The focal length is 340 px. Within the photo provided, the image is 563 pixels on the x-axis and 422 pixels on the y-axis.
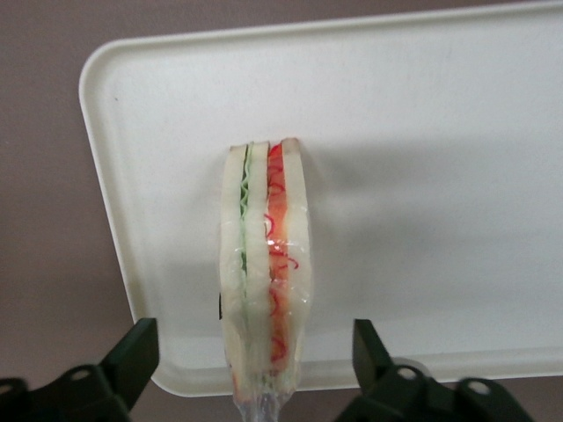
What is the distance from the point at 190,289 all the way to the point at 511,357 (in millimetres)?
266

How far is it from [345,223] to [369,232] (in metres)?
0.019

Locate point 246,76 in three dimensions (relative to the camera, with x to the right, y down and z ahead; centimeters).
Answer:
(-2.4, -8.9, 21.7)

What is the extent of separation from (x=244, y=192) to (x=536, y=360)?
281 mm

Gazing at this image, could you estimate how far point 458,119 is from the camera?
22.3 cm

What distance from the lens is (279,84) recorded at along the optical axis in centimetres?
21.8

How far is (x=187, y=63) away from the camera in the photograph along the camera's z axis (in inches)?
8.48

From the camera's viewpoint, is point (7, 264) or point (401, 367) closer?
point (401, 367)

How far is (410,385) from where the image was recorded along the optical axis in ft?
0.326

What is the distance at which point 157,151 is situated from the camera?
0.232 metres

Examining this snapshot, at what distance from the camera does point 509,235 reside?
0.247 m

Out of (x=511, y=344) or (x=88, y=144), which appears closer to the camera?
(x=88, y=144)

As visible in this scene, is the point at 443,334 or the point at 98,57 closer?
the point at 98,57

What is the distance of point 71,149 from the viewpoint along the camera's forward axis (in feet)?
0.769

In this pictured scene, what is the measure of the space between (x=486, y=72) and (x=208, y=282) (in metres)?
0.239

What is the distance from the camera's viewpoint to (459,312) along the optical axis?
0.267 metres

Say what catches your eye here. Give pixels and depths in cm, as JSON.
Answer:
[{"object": "cream tray", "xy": [423, 159], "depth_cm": 23.1}, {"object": "sandwich", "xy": [264, 264], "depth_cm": 16.0}]

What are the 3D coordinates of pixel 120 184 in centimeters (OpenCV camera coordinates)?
(-11.4, -2.2, 23.7)
